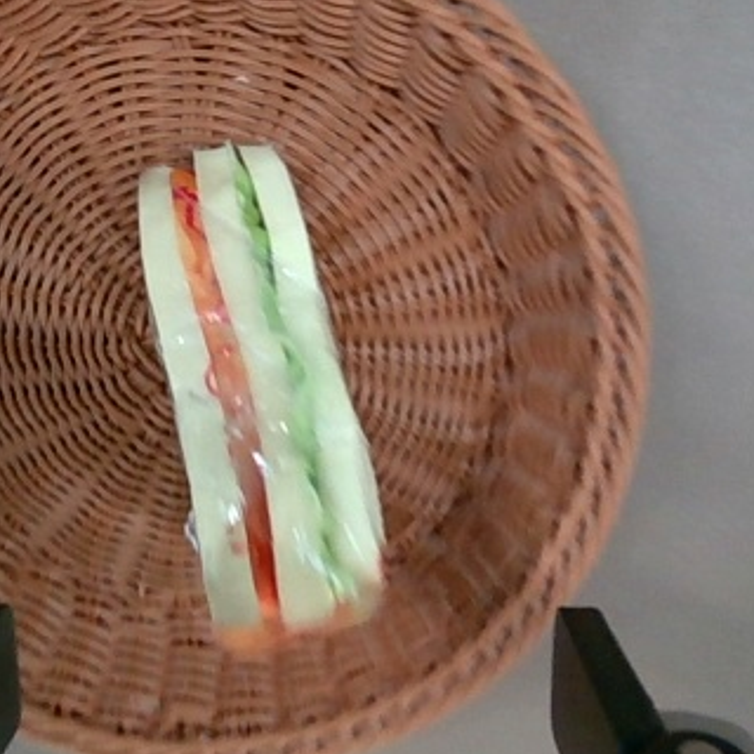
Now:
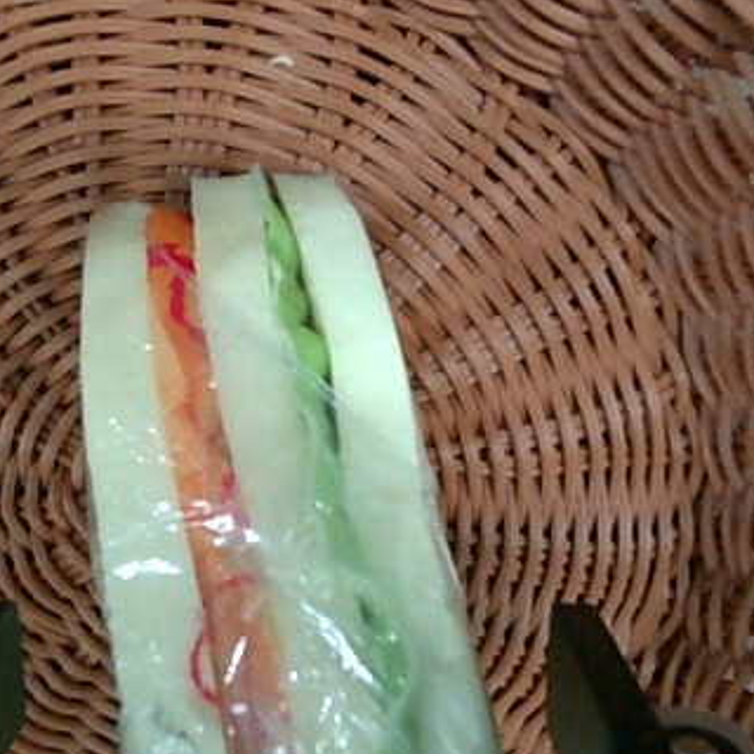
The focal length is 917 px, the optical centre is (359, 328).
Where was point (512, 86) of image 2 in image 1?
[375, 85]
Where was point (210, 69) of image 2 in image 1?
[200, 87]
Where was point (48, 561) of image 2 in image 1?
[125, 382]
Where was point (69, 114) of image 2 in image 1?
[122, 118]
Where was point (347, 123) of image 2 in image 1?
[280, 113]
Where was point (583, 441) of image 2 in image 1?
[431, 292]
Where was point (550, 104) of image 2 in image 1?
[398, 94]
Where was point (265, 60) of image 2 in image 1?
[231, 79]
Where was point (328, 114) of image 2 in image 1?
[269, 108]
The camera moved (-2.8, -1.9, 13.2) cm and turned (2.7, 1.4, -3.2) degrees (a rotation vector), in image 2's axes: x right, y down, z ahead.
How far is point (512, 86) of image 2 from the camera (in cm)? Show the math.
Same point in image 1: (375, 85)
Lens distortion: small
Without the rotation = (375, 85) rotated by (-2.7, -1.4, 3.2) degrees = (365, 131)
Parallax in x = 365 - 512 = -147 px
Pixels from centre = 365 - 359 = 6 px
Depth = (focal length · move right - pixels from centre · move ahead) / parallax = (917 · (-2.8) - 6 · 13.2) / (-147) = (-2567.6 - 79.2) / (-147) = -2646.8 / (-147) = 18.0 cm
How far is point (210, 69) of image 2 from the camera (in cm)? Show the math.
Same point in image 1: (200, 87)
Lens distortion: small
Without the rotation = (200, 87) rotated by (-2.7, -1.4, 3.2) degrees = (191, 123)
Parallax in y = 123 - 69 = 54 px
Pixels from centre = 123 - 328 = -205 px
Depth = (focal length · move down - pixels from centre · move ahead) / parallax = (917 · (-1.9) - (-205) · 13.2) / 54 = (-1742.3 - (-2706)) / 54 = 963.7 / 54 = 17.8 cm
